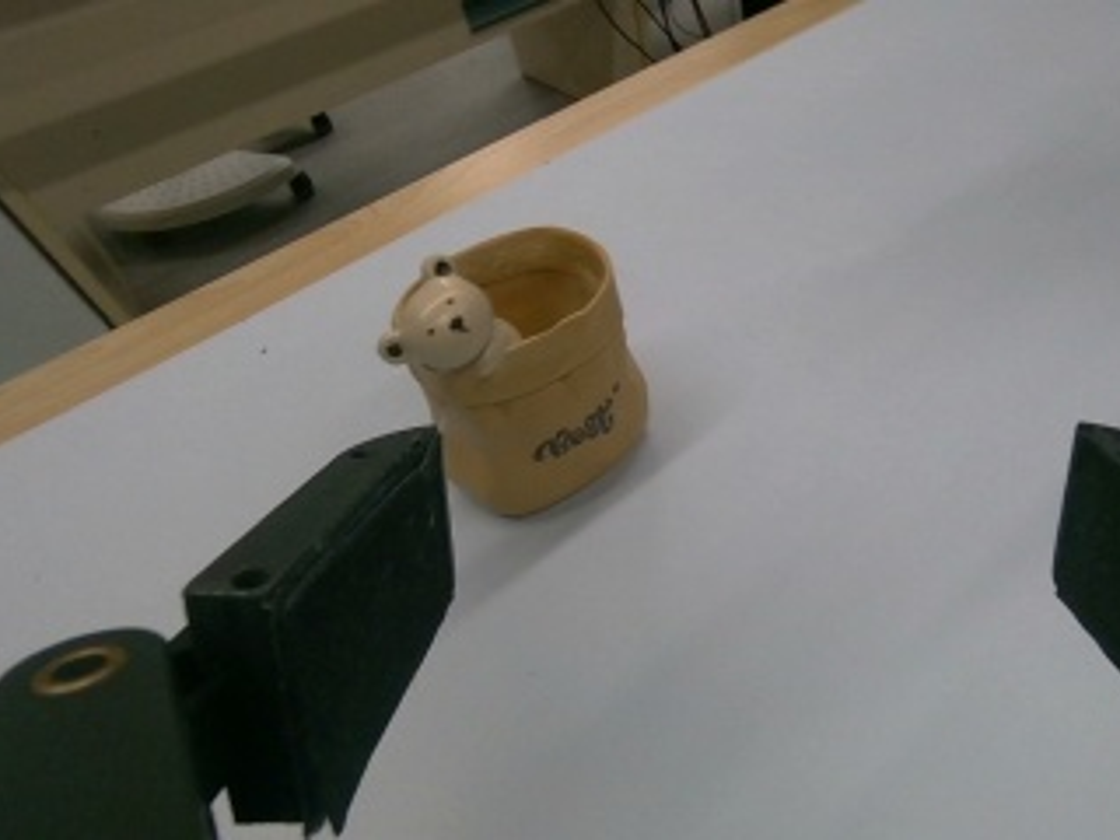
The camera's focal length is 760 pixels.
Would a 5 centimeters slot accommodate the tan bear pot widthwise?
no
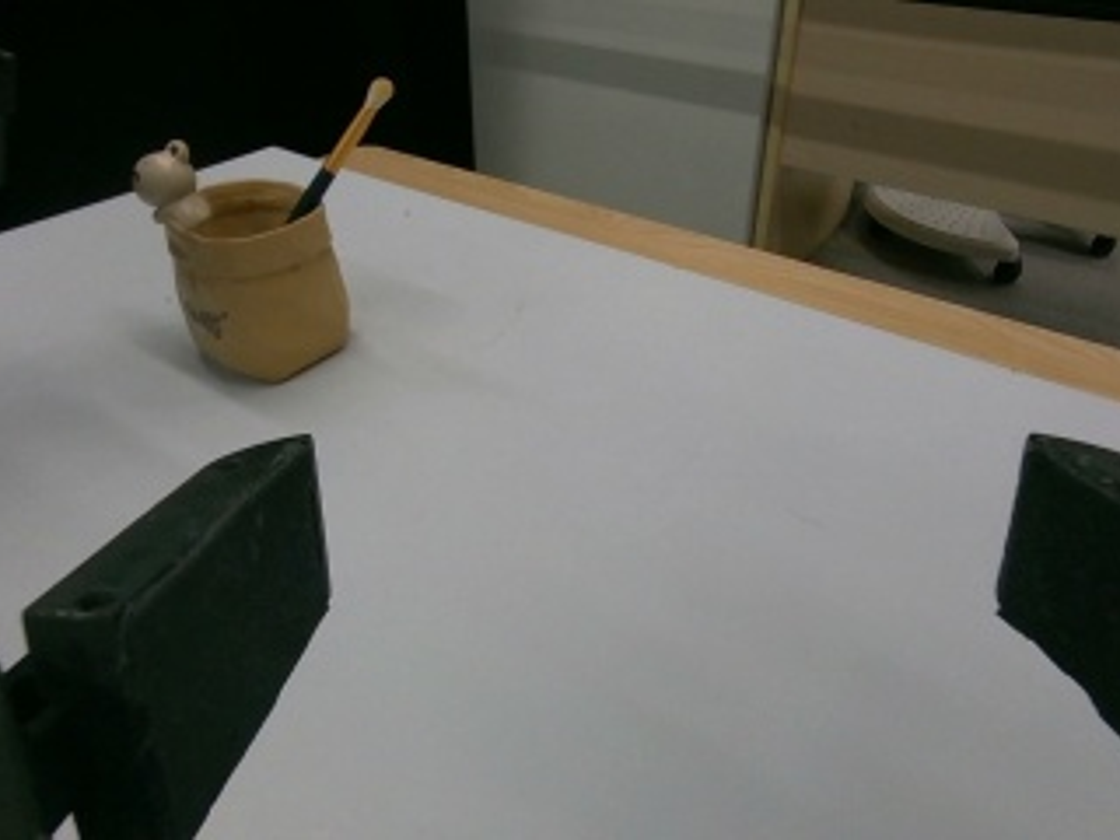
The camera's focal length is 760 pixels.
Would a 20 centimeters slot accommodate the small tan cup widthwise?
yes
